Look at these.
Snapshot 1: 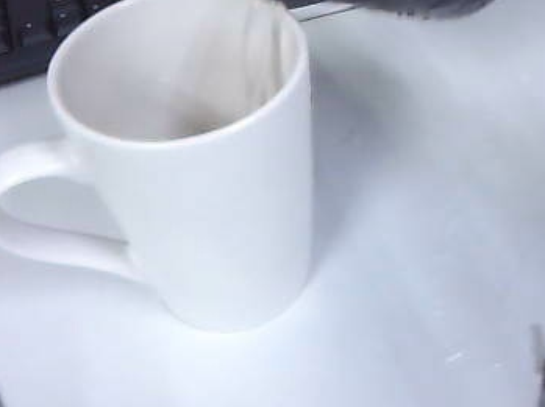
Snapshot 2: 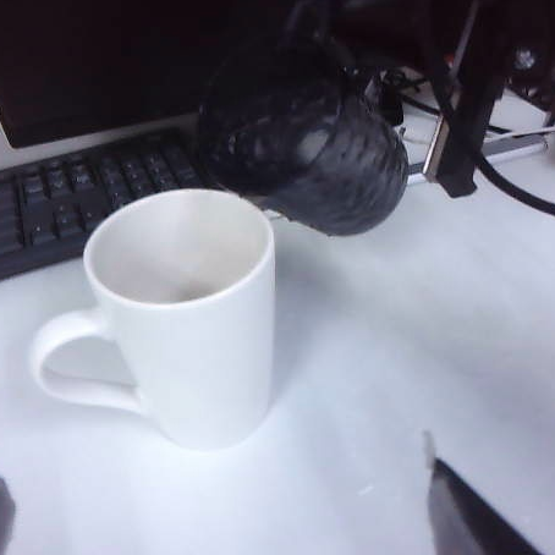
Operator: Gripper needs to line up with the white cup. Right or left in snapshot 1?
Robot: Left
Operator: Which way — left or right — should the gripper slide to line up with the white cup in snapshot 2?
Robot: Left
